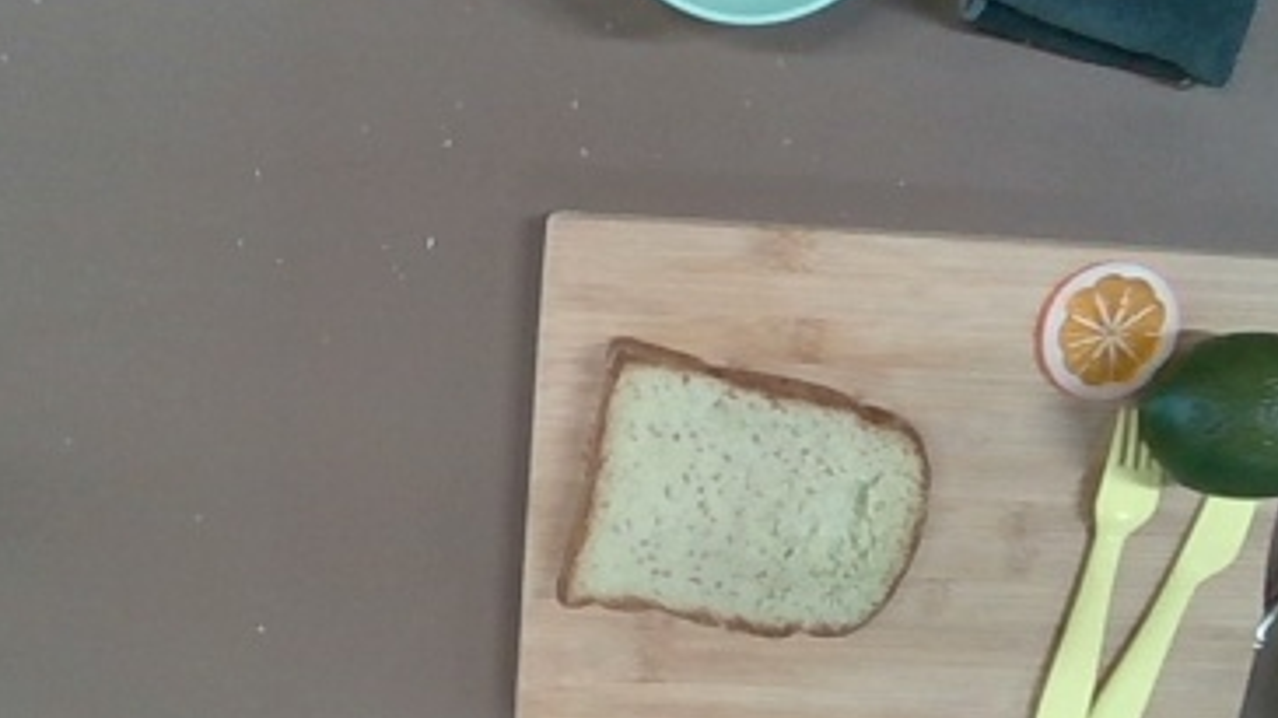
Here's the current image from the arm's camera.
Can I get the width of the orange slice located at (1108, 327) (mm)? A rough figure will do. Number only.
56
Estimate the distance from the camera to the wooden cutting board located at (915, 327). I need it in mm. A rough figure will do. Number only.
554
